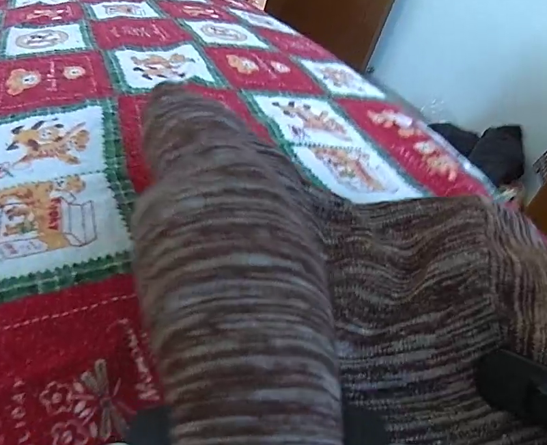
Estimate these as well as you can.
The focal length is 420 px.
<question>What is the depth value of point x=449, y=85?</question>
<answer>176.4 centimeters</answer>
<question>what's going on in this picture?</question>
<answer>a brown and grey striped knit item is bunched up over a red, white and green patchwork-style blanket with cartoon animals on it, with a pale wall and some dark items in the background.</answer>
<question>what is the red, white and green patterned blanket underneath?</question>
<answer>a brown striped knit item</answer>
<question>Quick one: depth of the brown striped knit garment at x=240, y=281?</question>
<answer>9.4 centimeters</answer>
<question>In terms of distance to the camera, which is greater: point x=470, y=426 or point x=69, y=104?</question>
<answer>Point x=69, y=104</answer>
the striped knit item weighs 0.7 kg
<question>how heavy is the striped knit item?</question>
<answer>0.7 kg</answer>
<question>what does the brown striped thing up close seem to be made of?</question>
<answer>it looks like a soft knitted fabric.</answer>
